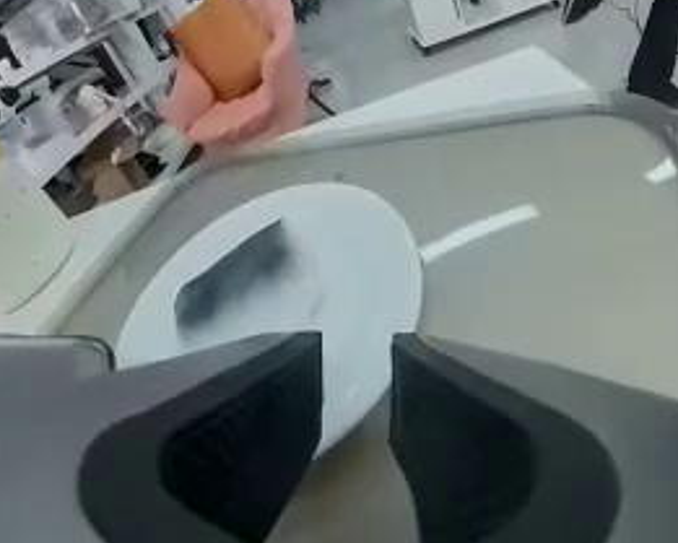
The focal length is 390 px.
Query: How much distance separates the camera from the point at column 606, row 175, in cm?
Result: Approx. 14.5 cm.
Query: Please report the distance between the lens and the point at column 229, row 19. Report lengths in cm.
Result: Approx. 146.6 cm.
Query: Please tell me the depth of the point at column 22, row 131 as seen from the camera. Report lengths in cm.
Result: Approx. 119.7 cm.
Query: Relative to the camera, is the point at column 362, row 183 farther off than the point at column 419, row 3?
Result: No.
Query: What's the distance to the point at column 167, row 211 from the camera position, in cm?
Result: Approx. 29.9 cm.
